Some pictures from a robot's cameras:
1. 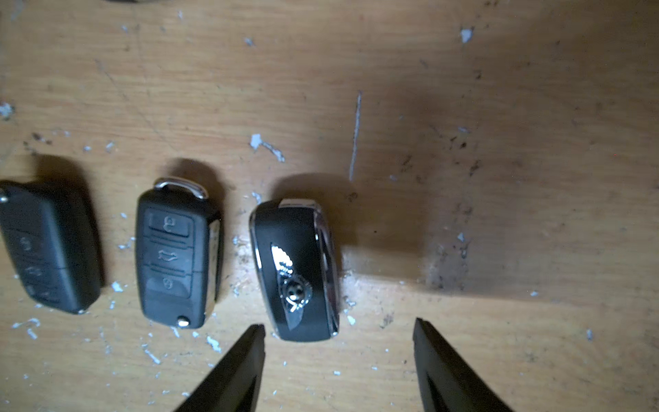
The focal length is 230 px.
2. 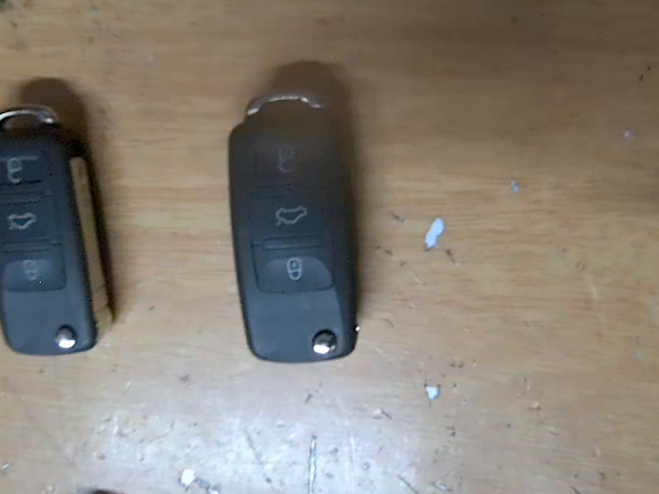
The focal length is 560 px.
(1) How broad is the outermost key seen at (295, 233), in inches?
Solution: 1.3
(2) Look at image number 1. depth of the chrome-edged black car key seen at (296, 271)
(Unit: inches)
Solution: 3.6
